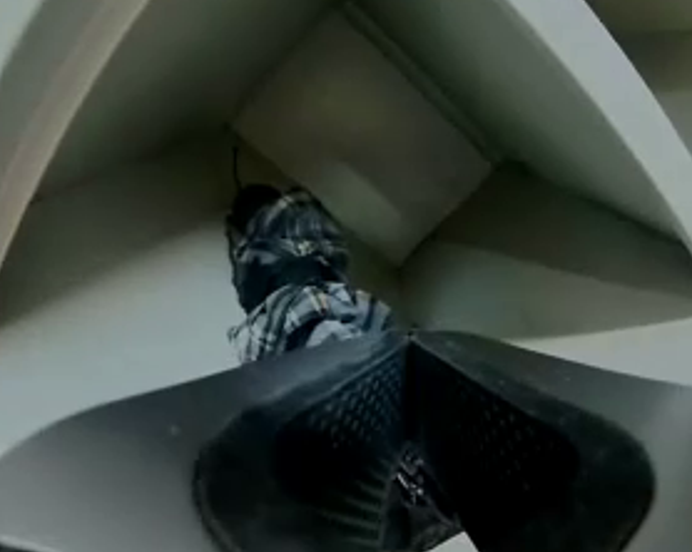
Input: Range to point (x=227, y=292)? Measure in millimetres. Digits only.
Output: 241
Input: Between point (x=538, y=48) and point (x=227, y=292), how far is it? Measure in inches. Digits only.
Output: 8
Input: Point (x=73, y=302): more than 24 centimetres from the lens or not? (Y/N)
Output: N.
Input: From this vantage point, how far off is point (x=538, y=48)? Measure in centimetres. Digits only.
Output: 9
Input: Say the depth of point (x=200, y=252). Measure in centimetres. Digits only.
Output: 25
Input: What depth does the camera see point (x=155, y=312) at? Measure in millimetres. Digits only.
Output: 186
